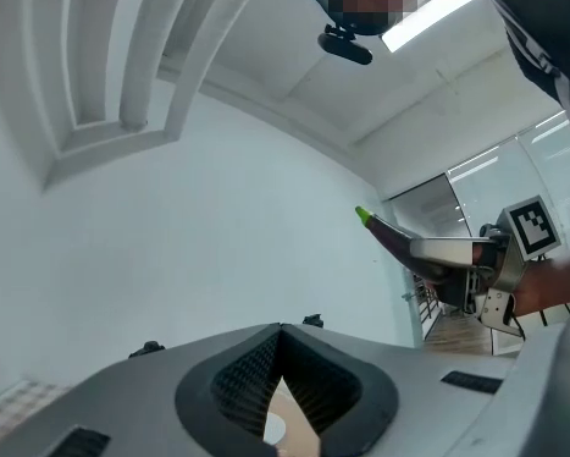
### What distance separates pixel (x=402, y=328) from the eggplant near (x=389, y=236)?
223.4 cm

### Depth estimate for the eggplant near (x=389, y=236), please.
22.8 cm

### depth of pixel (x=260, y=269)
92.8 cm

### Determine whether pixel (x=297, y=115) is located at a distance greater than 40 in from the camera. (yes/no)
yes

